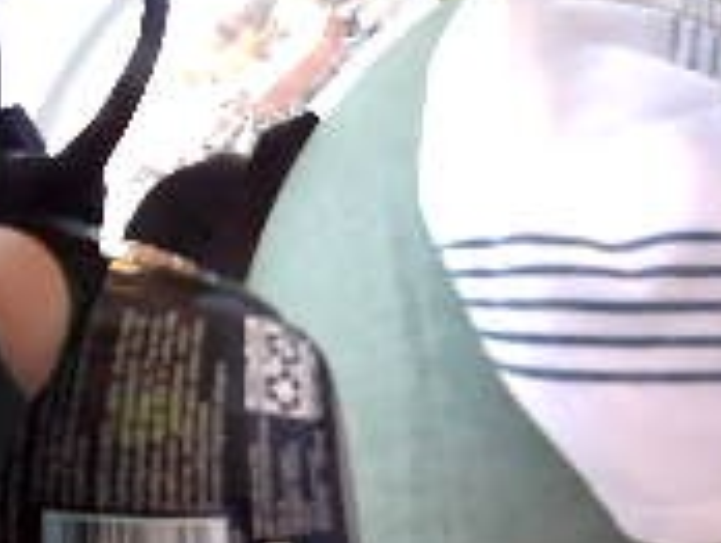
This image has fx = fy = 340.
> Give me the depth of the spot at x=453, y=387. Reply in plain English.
Maybe 159 mm.
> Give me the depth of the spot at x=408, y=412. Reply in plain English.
Maybe 168 mm.
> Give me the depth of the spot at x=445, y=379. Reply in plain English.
Maybe 164 mm.
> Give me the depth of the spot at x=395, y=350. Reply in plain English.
Maybe 191 mm.
